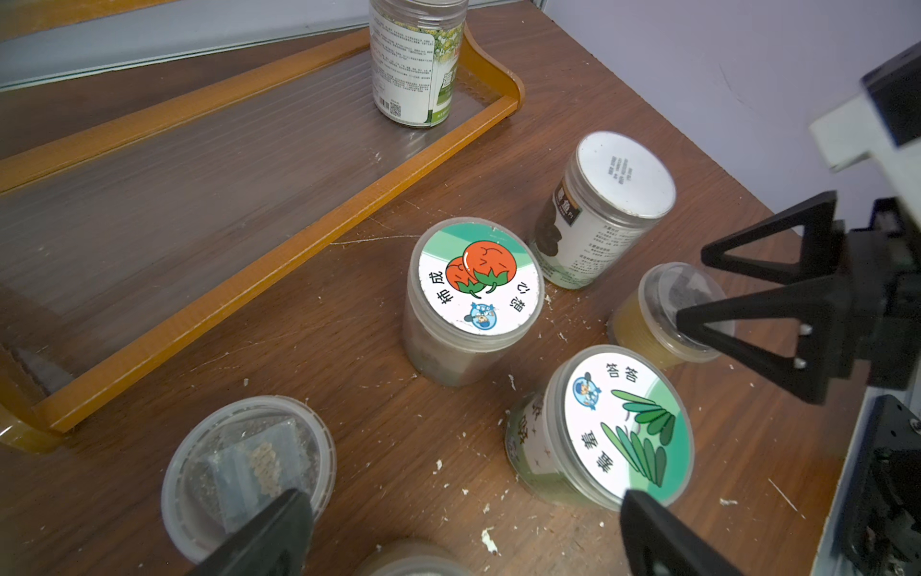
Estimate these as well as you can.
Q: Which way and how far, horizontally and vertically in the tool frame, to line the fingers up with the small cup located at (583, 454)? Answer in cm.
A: right 6.3 centimeters, then down 4.9 centimeters
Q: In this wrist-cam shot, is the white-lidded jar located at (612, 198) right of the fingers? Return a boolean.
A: true
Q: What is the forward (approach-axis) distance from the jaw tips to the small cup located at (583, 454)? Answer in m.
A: 0.053 meters
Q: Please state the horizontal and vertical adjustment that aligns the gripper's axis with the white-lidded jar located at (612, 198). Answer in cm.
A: right 11.0 centimeters, then up 4.7 centimeters
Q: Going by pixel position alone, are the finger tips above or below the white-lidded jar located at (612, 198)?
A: below
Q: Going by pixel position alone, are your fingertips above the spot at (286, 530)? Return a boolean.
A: true
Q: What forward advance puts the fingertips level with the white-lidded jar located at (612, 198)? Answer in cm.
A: 18.0 centimeters
